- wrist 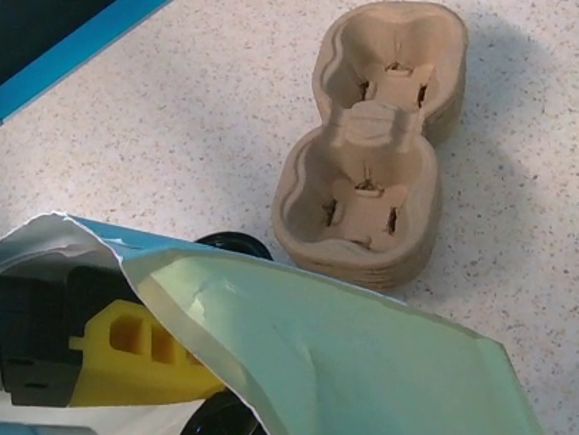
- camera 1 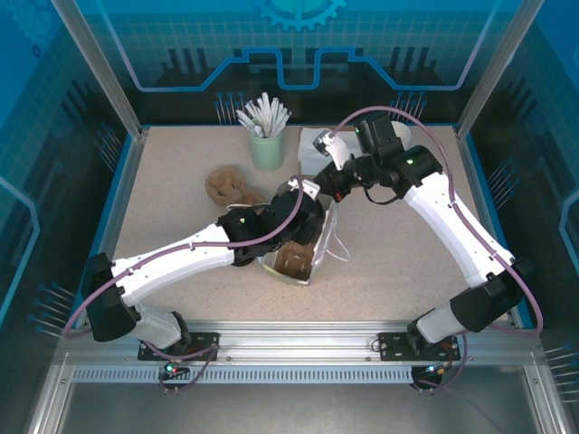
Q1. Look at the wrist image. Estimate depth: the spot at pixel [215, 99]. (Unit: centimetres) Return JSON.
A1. {"result_cm": 57}

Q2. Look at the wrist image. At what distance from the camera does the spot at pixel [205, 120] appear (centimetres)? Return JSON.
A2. {"result_cm": 56}

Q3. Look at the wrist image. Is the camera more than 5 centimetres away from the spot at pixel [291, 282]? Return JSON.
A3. {"result": true}

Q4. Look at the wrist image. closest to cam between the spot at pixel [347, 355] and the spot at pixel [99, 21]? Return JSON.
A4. {"result": "spot at pixel [347, 355]"}

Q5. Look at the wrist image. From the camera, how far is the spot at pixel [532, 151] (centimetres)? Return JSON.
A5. {"result_cm": 44}

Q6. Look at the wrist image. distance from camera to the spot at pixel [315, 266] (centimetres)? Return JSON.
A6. {"result_cm": 37}

